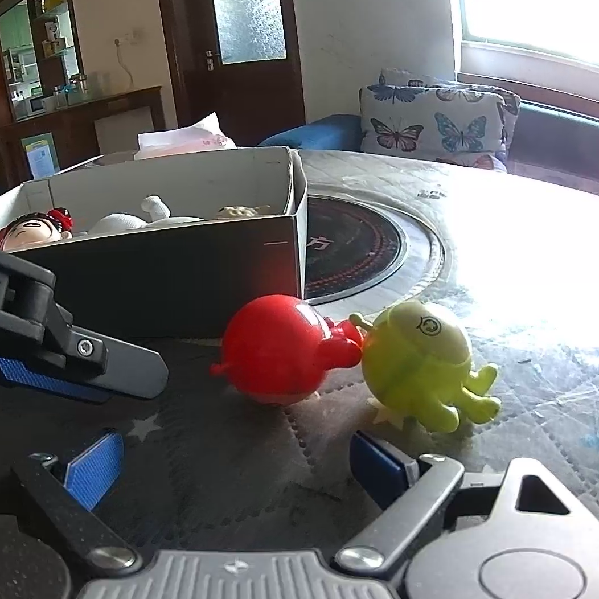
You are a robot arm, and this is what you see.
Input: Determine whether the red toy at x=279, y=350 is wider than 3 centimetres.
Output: Yep
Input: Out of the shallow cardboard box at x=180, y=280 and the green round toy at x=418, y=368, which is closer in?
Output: The green round toy
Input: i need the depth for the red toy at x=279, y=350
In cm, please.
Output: 16.5 centimetres
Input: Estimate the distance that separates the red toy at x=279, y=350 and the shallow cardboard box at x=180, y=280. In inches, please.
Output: 3.1 inches
